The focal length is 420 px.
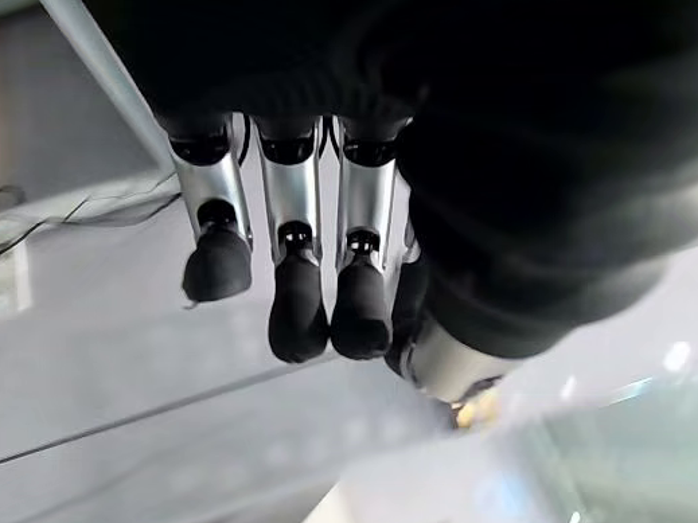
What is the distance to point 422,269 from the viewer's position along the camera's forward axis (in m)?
0.110

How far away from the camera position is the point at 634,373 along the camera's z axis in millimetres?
688

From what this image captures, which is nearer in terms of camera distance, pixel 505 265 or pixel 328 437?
pixel 505 265

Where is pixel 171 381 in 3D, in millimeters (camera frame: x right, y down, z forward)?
(-313, 211, 714)

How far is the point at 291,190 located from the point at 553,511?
0.713 m

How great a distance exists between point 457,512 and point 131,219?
0.800 metres

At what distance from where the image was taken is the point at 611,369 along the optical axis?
692mm

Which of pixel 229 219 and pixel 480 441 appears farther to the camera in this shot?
pixel 480 441

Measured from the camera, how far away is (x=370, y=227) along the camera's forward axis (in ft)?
0.457

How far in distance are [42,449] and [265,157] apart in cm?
80.9

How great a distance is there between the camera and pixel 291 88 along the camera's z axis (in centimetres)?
7.0

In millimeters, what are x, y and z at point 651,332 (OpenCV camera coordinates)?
(508, 121, 714)

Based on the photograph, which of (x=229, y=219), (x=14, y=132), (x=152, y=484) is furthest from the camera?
(x=14, y=132)

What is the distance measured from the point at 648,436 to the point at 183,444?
0.749 metres

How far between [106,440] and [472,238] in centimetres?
80.4

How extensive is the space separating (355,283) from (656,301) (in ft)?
2.630

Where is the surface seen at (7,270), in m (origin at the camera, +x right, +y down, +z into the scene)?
(-0.663, 0.019, 0.801)

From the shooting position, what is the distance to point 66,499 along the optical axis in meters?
0.641

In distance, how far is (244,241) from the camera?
143 millimetres

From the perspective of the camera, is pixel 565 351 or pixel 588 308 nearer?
pixel 588 308

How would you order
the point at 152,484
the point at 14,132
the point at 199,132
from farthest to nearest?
the point at 14,132 → the point at 152,484 → the point at 199,132

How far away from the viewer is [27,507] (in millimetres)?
638

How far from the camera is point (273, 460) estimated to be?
2.163 feet
